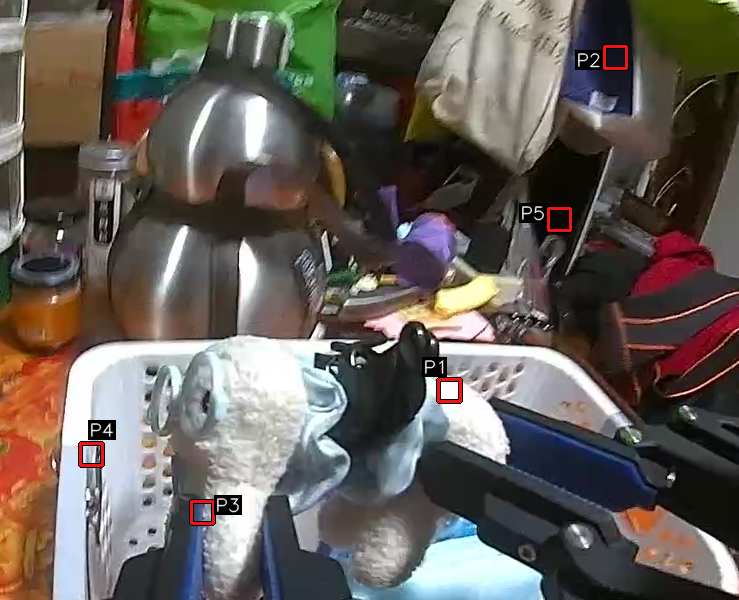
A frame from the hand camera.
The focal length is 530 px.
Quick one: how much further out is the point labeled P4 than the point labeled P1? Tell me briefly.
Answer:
3.4 cm.
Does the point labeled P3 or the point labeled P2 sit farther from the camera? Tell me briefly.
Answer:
My answer is the point labeled P2.
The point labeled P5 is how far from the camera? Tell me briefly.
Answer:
Close to 99.6 cm.
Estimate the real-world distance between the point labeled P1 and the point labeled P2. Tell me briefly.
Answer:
It comes to 74.8 cm.
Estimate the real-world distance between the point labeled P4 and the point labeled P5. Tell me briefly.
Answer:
About 97.8 cm apart.
